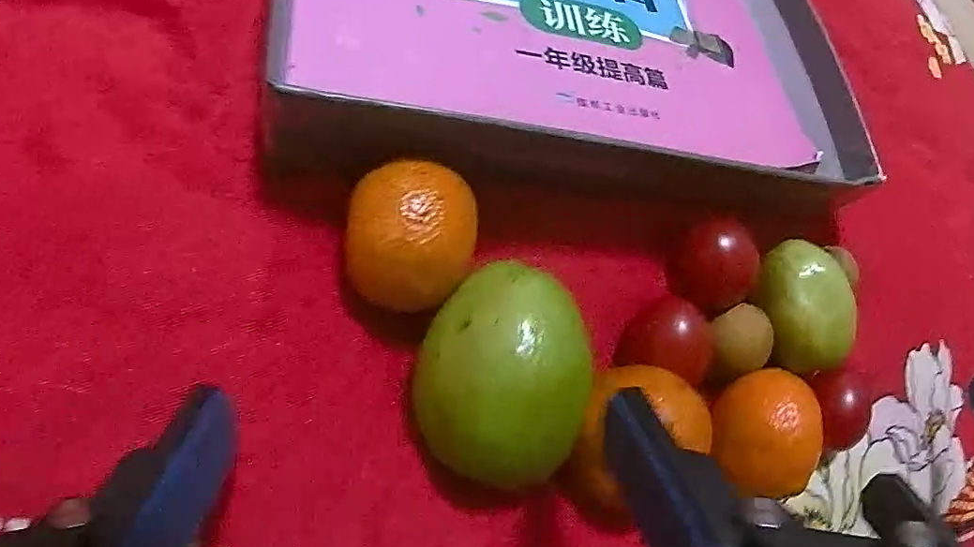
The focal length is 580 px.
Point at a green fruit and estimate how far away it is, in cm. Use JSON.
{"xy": [501, 387], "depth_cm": 12.2}
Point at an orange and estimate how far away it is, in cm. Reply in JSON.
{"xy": [412, 214], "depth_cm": 13.2}
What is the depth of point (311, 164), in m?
0.152
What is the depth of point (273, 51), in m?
0.128
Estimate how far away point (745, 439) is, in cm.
14.7
